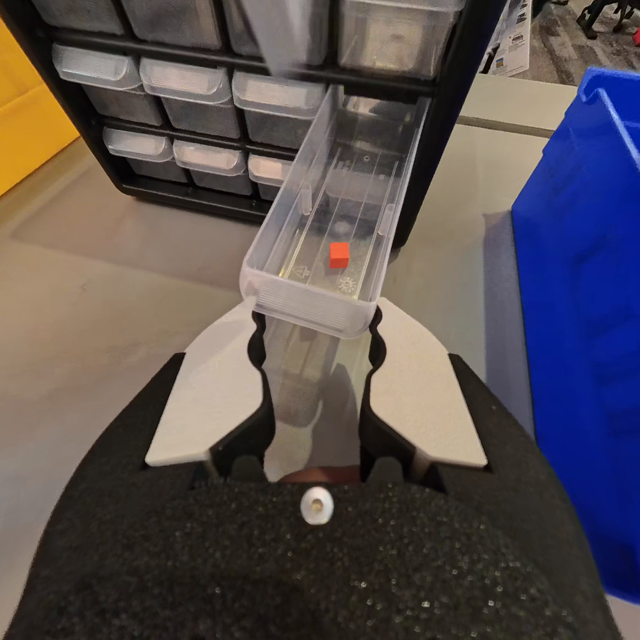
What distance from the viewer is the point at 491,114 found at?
14.20 inches

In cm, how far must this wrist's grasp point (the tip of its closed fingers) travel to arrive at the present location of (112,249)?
19.8

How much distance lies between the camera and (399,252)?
0.771 feet

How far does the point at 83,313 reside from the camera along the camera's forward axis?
19.5 cm

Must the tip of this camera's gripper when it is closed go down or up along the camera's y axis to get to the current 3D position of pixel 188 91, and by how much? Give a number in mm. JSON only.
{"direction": "up", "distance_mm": 128}

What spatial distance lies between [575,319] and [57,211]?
40.5 centimetres

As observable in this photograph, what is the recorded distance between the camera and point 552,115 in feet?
1.202

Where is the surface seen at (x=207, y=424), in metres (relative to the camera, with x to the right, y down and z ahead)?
(-0.028, 0.026, 0.067)

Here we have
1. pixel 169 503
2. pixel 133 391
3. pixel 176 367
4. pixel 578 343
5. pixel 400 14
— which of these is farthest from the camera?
pixel 133 391

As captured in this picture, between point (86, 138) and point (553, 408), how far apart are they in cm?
36.6

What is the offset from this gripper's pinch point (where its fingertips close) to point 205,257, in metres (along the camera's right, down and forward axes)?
(-0.095, -0.043, 0.082)

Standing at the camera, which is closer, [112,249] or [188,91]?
[188,91]

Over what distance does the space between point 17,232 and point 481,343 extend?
0.390 meters

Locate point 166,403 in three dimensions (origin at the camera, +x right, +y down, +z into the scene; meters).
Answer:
(-0.042, 0.023, 0.073)

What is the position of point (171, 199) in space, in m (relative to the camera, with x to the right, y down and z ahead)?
(-0.131, -0.106, 0.237)

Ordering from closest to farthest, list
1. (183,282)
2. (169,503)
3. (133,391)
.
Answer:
(169,503) < (133,391) < (183,282)

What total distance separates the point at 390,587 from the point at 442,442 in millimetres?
32

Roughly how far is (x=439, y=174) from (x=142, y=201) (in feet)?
1.005

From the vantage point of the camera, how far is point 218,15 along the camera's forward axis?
139 millimetres

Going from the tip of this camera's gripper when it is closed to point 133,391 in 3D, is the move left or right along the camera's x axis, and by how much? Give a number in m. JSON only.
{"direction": "left", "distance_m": 0.116}

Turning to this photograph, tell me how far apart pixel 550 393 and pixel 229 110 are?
0.869 feet

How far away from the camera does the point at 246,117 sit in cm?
17.8

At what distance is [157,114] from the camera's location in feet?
0.624

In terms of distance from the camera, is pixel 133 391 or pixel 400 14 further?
pixel 133 391

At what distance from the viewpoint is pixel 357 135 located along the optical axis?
0.552ft

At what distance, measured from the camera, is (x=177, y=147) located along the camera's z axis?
0.203m
